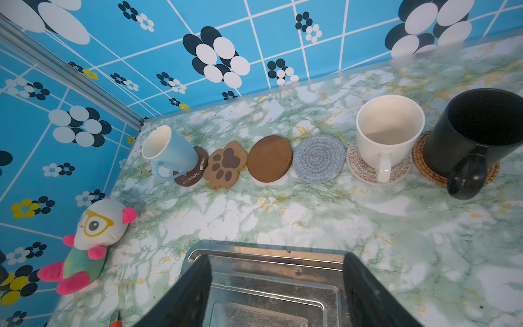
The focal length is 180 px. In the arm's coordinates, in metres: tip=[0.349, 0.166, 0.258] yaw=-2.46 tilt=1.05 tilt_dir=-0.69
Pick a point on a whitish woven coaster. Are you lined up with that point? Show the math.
Whitish woven coaster: pixel (365, 169)
Spot straight below the gripper: (323, 275)
Gap right in the image ≈ 0.099 m
Gap up in the image ≈ 0.158 m
Image right, in the arm's axes = (cos(yaw), sin(yaw)) = (cos(-2.46), sin(-2.46)) = (-0.777, -0.630)
Image up, in the arm's axes = (-sin(yaw), cos(yaw)) = (0.630, -0.777)
Move = gap right × image right + gap up × image up = 0.099 × (-0.777, -0.630) + 0.158 × (0.630, -0.777) = (0.023, -0.185) m
Target = tip + move = (0.349, 0.166) + (0.023, -0.185) = (0.372, -0.019) m
Distance to move = √(0.023² + (-0.185)²) = 0.186 m
Lined up (within 0.02 m)? 0.186 ≥ 0.02, so no
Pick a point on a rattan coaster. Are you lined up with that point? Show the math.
Rattan coaster: pixel (422, 161)
Spot straight below the gripper: (323, 275)
Gap right in the image ≈ 0.188 m
Gap up in the image ≈ 0.158 m
Image right, in the arm's axes = (cos(yaw), sin(yaw)) = (cos(-2.46), sin(-2.46)) = (-0.777, -0.630)
Image up, in the arm's axes = (-sin(yaw), cos(yaw)) = (0.630, -0.777)
Move = gap right × image right + gap up × image up = 0.188 × (-0.777, -0.630) + 0.158 × (0.630, -0.777) = (-0.047, -0.241) m
Target = tip + move = (0.349, 0.166) + (-0.047, -0.241) = (0.302, -0.075) m
Distance to move = √((-0.047)² + (-0.241)²) = 0.246 m
Lined up (within 0.02 m)? 0.246 ≥ 0.02, so no
